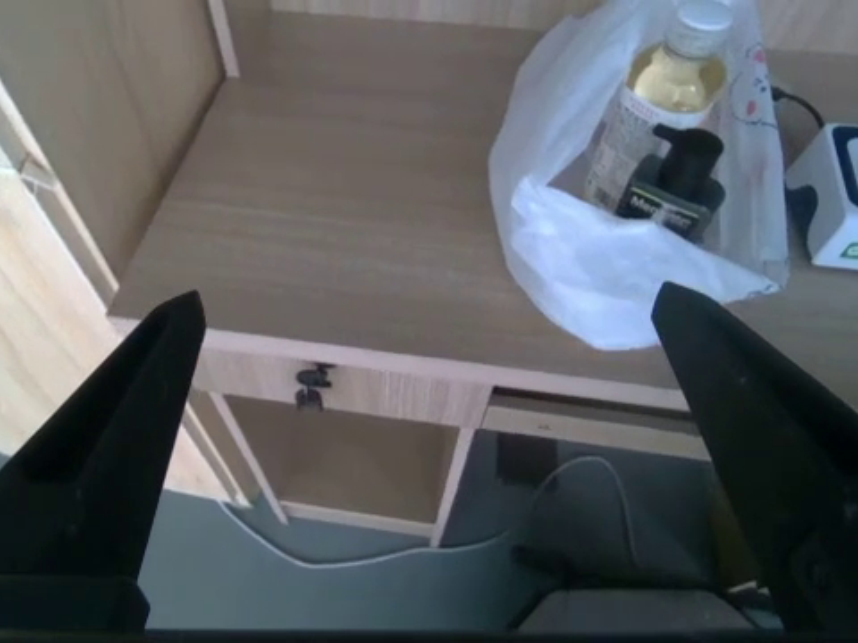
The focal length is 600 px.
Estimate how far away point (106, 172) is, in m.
0.491
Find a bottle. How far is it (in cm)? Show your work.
Location: (671, 195)
Endpoints: (642, 163), (722, 201)
Size in the image = sqrt((722 - 642)^2 + (201 - 163)^2) = 89 px
Real size: about 6.0 cm
Distance from the camera = focal length * real size / size in the image = 600 * 6.0 / 89 = 40.4 cm
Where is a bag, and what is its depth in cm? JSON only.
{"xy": [592, 259], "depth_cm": 38.9}
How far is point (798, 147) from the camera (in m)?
0.583
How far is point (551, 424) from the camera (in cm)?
54.7
